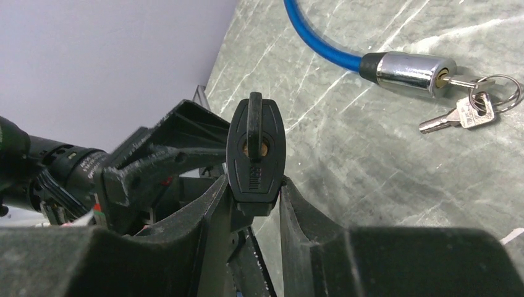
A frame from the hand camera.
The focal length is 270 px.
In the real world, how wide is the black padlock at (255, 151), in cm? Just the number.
2.8

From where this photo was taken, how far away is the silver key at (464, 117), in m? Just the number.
0.153

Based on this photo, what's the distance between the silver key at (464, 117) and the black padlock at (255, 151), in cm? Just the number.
12.5

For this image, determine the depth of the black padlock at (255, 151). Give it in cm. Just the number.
12.2

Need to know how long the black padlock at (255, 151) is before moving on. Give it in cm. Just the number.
5.9

